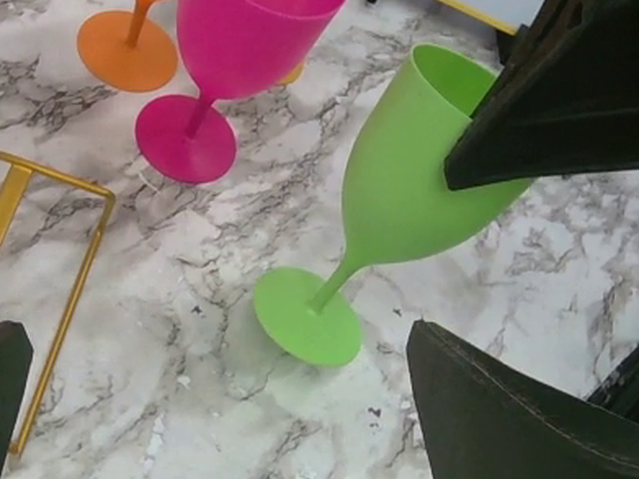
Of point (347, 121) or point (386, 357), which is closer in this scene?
point (386, 357)

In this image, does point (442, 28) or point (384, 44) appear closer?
point (384, 44)

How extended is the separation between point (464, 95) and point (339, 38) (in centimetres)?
26.7

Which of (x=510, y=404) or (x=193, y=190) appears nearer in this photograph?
(x=510, y=404)

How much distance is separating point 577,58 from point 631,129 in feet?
0.119

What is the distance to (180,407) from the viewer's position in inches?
14.65

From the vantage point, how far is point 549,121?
258 mm

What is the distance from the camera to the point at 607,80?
0.243 meters

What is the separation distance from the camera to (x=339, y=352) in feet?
1.261

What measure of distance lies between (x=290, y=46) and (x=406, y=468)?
0.276m

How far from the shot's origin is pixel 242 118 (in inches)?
19.29

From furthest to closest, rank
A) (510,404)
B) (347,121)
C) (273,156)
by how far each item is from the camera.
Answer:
(347,121)
(273,156)
(510,404)

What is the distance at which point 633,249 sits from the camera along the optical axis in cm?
64.2

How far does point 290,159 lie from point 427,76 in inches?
7.05

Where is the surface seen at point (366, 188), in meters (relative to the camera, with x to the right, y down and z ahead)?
(0.022, -0.024, 0.312)

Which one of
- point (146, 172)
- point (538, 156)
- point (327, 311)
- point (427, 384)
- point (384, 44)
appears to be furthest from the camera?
point (384, 44)

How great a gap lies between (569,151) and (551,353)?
1.021 ft

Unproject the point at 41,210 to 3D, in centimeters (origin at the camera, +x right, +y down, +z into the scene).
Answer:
(-17.3, -1.9, 38.4)

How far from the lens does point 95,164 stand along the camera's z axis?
1.361 feet

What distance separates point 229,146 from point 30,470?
256mm

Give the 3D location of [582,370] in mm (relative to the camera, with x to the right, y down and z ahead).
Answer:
(212, 106, 541)

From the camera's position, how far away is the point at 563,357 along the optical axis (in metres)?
0.537

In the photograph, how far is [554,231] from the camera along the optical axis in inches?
23.66
